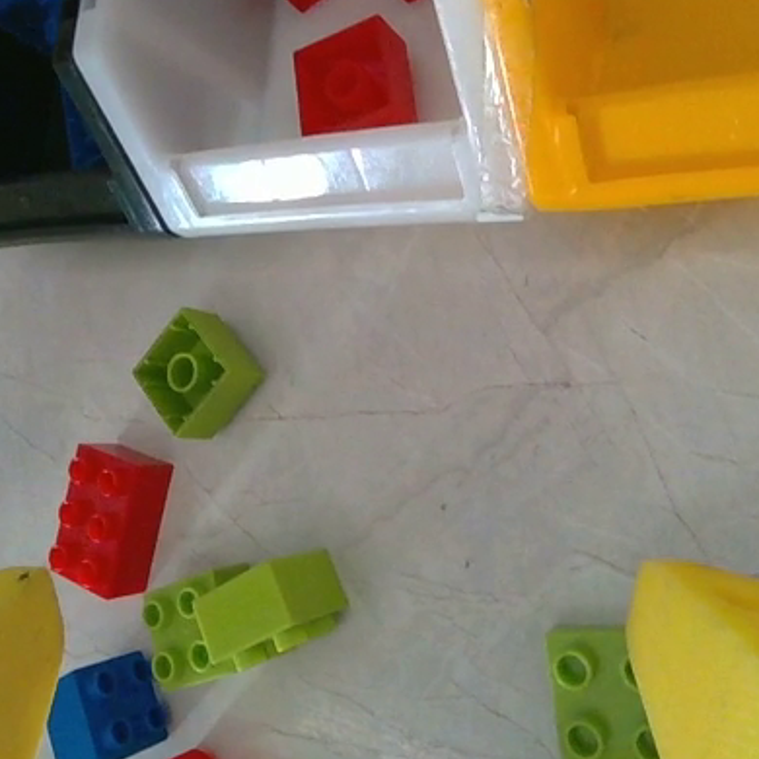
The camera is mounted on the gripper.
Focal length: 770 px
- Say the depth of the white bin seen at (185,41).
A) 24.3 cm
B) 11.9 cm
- A)
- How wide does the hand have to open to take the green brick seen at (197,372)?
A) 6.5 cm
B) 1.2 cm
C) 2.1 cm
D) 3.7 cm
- D)
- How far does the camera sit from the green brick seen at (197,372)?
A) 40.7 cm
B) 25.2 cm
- B)
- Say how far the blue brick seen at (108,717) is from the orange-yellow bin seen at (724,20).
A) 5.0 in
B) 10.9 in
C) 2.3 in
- B)
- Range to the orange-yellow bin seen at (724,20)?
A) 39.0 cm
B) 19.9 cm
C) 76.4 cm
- B)
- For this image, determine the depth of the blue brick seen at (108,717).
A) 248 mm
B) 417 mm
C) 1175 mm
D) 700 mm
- A)
